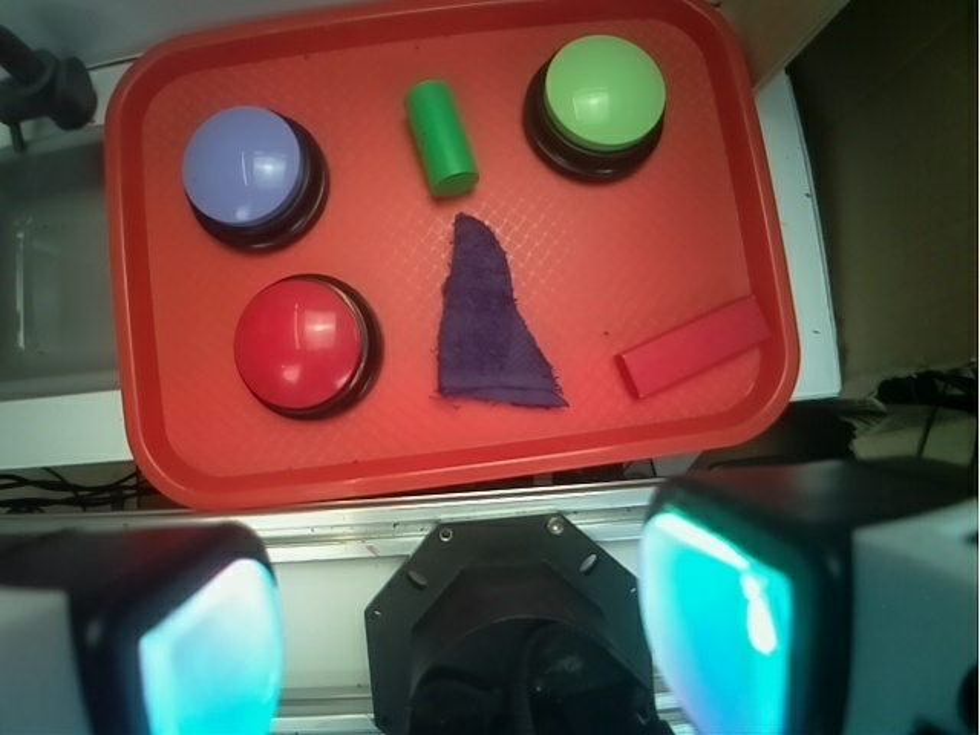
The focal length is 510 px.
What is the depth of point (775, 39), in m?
0.277
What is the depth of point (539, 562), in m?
0.265
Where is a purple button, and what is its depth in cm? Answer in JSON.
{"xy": [244, 166], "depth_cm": 28.0}
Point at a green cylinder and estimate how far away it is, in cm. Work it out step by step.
Position in the image: (440, 135)
Edge pixels: (423, 81), (458, 195)
Apparent size = sqrt((458 - 423)^2 + (195 - 81)^2) = 119 px
True size ≈ 6.7 cm
Depth = focal length * true size / apparent size = 510 * 6.7 / 119 = 28.7 cm
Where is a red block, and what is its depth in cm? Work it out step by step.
Position in the image: (692, 346)
Edge pixels: (625, 380), (761, 315)
Apparent size = sqrt((761 - 625)^2 + (380 - 315)^2) = 151 px
True size ≈ 9.3 cm
Depth = focal length * true size / apparent size = 510 * 9.3 / 151 = 31.4 cm
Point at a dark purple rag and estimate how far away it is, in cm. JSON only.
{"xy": [487, 328], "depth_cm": 29.0}
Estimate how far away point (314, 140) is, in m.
0.308
